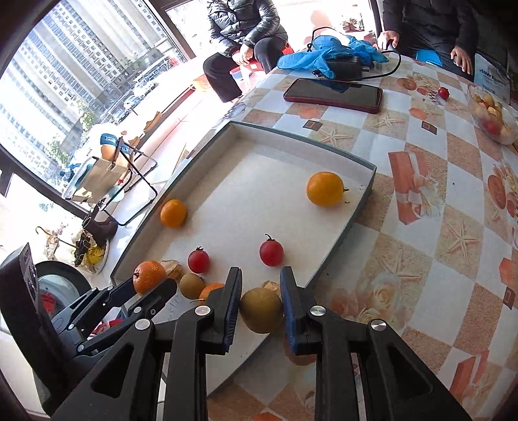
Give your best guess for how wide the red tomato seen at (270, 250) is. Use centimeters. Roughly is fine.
approx. 2cm
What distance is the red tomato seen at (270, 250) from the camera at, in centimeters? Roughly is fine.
approx. 17cm
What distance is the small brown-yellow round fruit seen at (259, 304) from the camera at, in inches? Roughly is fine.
approx. 4in
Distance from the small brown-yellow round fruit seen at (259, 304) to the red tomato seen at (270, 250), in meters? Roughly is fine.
approx. 0.07m
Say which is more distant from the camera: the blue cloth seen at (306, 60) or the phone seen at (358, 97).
the blue cloth
